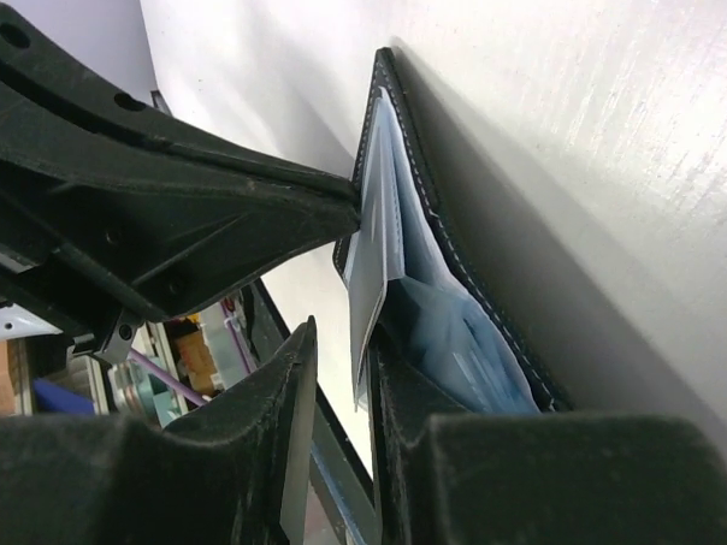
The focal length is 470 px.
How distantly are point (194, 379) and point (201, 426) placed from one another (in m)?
2.49

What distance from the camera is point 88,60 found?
0.57m

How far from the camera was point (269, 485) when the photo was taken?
0.08 meters

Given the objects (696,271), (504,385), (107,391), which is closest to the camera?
(696,271)

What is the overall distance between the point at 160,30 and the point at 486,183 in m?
0.46

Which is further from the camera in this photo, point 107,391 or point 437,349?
point 107,391

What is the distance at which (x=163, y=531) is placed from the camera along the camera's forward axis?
0.142ft

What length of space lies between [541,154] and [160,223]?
0.12 meters

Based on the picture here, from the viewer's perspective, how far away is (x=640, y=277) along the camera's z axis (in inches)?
3.32

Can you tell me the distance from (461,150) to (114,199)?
0.340 ft

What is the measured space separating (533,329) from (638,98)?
56 millimetres

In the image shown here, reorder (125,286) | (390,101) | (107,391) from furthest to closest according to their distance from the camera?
(107,391), (125,286), (390,101)

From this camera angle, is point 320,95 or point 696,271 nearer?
point 696,271

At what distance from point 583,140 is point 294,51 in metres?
0.14

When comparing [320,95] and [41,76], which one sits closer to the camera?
[41,76]

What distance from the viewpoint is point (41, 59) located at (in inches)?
5.18

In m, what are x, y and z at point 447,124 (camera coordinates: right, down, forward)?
(0.021, -0.037, 0.119)

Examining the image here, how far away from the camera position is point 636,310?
8.7 centimetres

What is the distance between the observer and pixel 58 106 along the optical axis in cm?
13.2

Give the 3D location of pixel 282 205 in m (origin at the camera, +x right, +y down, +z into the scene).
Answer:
(-0.025, -0.021, 0.148)

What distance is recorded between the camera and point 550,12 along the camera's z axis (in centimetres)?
8.5

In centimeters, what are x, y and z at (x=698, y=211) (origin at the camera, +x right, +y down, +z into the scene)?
(5.2, -1.0, 7.3)

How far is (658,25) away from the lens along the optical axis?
7.0cm
